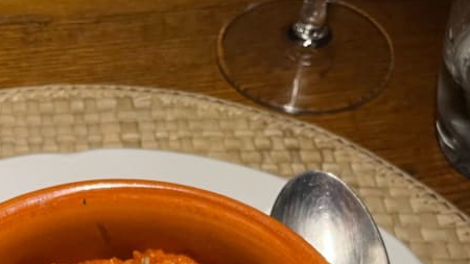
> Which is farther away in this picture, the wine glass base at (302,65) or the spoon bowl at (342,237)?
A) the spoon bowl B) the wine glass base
B
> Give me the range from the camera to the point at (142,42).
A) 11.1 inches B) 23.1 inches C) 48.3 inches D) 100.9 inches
B
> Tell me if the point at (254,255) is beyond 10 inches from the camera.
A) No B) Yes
B
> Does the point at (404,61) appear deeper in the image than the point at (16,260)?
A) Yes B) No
A
